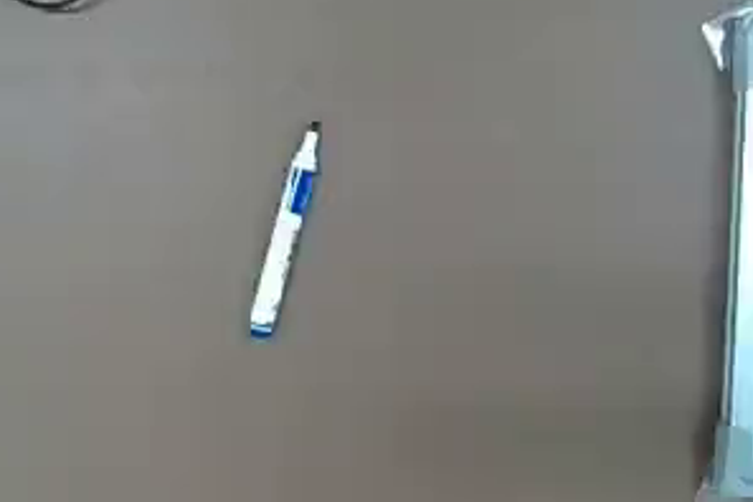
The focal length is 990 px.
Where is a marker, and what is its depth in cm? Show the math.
Position in the image: (285, 231)
Edges: (257, 339), (315, 123)
Size in the image = √((315 − 257)² + (339 − 123)²) = 224 px
Physical size ≈ 13.7 cm
Depth = focal length × physical size / size in the image = 990 × 13.7 / 224 = 60.5 cm
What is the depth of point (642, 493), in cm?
62.1
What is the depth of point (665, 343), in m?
0.61
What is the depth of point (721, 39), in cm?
59.2
